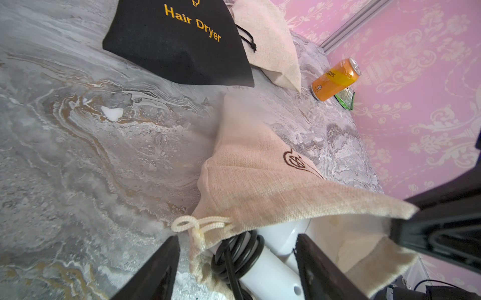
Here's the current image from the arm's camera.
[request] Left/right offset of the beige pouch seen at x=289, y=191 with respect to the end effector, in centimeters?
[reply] right 3 centimeters
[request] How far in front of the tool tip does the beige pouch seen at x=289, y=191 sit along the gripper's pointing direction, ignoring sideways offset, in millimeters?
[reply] 23 millimeters
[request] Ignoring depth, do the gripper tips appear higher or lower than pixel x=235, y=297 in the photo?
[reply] higher
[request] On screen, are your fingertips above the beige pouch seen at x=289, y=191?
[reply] no
